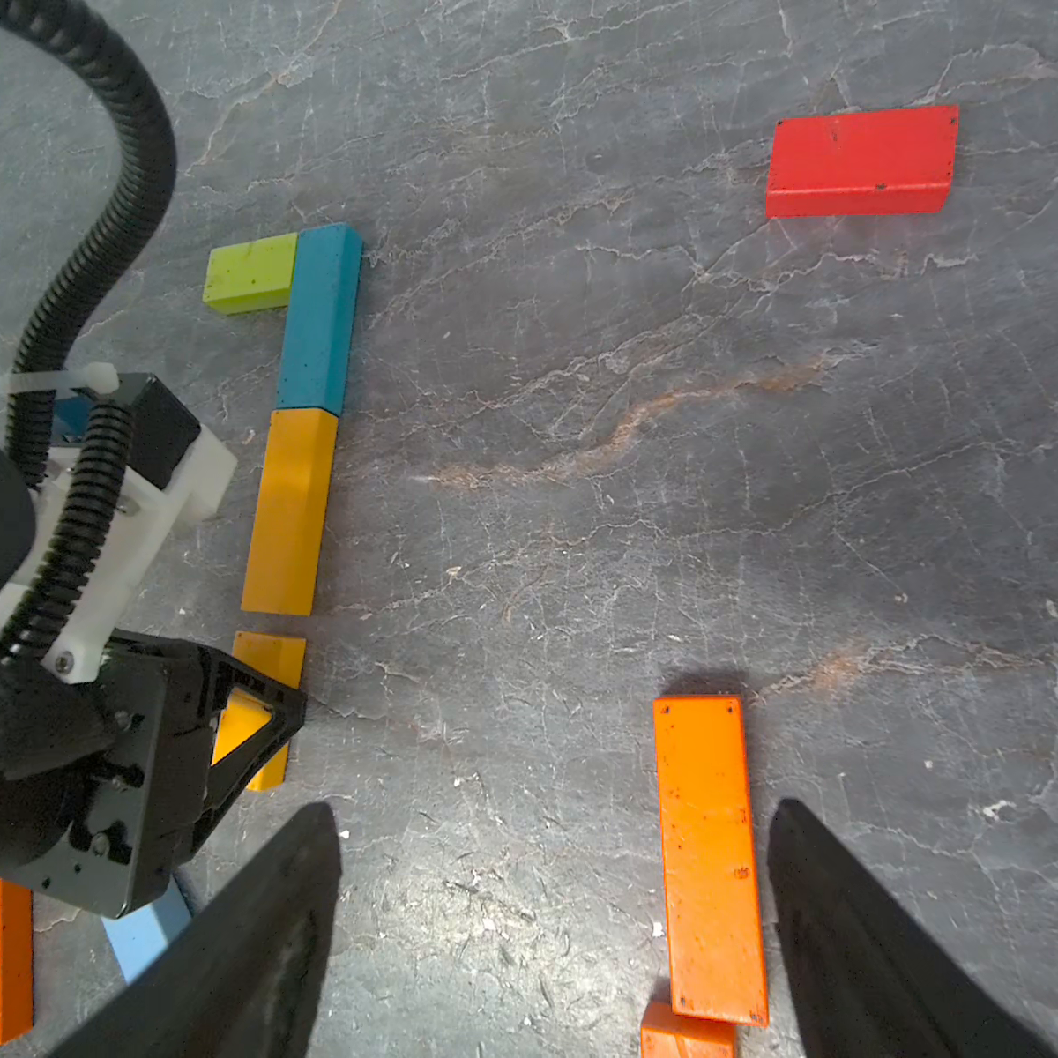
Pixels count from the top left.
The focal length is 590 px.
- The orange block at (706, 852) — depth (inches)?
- 7.6 in.
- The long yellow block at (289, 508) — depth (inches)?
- 10.9 in.
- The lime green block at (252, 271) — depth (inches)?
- 12.2 in.
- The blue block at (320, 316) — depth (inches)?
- 11.4 in.
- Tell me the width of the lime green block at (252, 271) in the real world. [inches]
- 1.4 in
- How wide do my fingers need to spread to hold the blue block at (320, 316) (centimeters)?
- About 3.4 cm.
